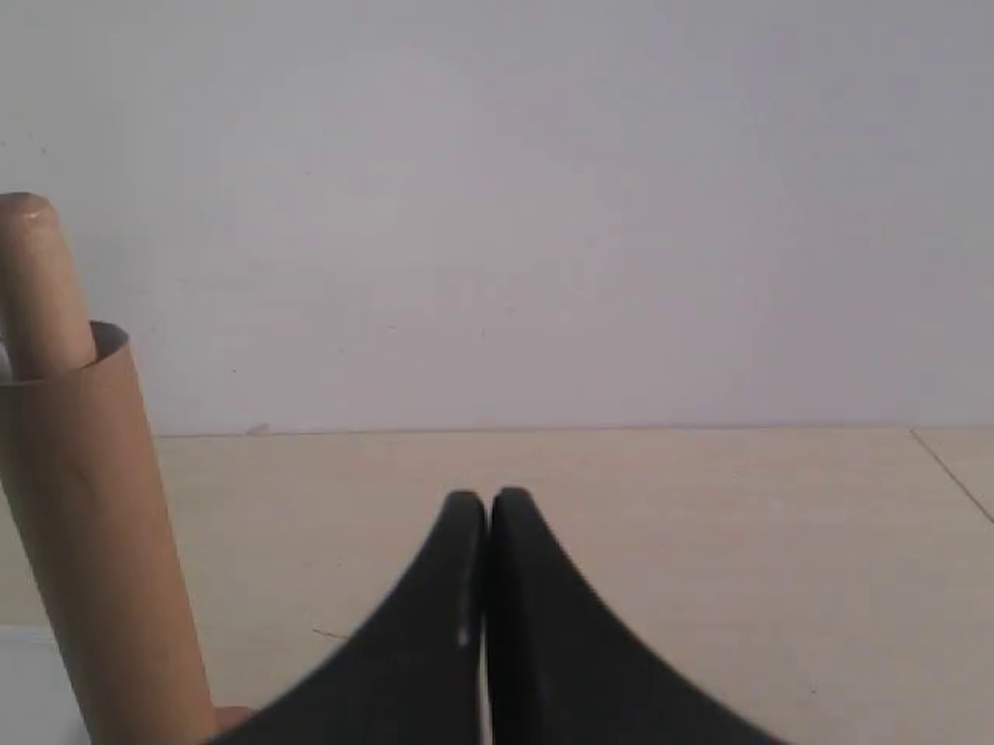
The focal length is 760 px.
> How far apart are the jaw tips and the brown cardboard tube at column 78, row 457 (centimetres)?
19.4 cm
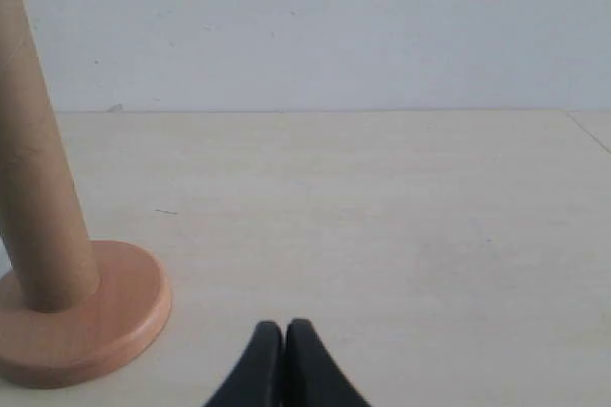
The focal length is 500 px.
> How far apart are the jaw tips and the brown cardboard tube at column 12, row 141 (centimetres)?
21.2 cm
